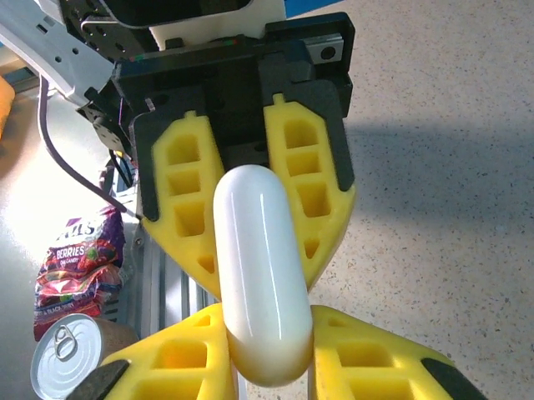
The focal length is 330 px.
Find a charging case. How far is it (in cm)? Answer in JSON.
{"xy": [258, 250], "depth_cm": 8.0}
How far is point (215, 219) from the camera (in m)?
0.090
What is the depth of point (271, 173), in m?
0.093
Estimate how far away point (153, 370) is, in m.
0.060
